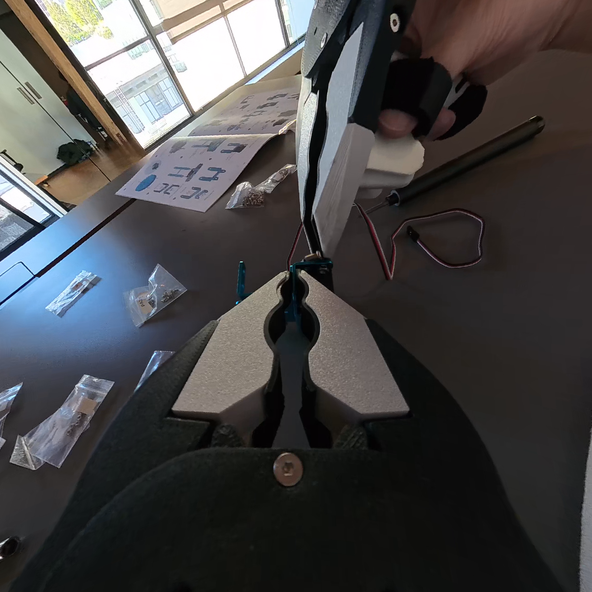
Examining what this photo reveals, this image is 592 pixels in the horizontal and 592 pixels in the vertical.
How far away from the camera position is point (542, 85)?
0.289 metres

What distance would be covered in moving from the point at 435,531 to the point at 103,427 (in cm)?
23.5

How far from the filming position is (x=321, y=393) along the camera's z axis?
0.069 meters

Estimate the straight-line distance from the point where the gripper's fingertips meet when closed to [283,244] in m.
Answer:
0.112

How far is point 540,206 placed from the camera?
7.69 inches

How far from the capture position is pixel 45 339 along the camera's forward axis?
278 millimetres

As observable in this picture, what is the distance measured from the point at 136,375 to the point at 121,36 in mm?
4129

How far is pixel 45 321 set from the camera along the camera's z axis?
0.297 meters

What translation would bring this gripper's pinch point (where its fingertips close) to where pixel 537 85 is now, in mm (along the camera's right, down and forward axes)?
(284, -232, 139)

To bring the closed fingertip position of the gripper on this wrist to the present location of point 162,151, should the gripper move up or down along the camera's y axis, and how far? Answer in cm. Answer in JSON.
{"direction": "up", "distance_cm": 28.5}

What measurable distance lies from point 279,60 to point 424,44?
5.488 m

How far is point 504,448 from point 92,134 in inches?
227.50

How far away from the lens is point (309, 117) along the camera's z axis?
0.498 feet

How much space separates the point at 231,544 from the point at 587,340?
0.197m

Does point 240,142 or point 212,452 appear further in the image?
point 240,142

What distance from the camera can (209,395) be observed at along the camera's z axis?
0.226ft

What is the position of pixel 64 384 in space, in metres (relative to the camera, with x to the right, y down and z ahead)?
(-0.213, 0.081, 0.229)

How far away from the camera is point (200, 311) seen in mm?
235

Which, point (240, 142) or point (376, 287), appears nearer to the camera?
point (376, 287)

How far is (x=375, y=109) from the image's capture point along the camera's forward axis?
0.362 feet

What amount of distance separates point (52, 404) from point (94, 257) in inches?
8.59

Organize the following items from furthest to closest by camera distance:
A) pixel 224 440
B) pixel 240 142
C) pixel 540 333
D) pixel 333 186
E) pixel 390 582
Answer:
pixel 240 142, pixel 540 333, pixel 333 186, pixel 224 440, pixel 390 582

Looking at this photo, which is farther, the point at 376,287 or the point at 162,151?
the point at 162,151

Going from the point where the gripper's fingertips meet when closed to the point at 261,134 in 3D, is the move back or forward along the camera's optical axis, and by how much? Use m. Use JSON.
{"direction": "forward", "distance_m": 0.278}

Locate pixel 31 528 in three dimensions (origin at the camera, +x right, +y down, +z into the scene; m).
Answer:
(-0.172, 0.151, 0.162)

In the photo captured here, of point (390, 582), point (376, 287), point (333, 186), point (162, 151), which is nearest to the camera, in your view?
point (390, 582)

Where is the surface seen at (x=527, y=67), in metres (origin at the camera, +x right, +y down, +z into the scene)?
(0.299, -0.296, 0.322)
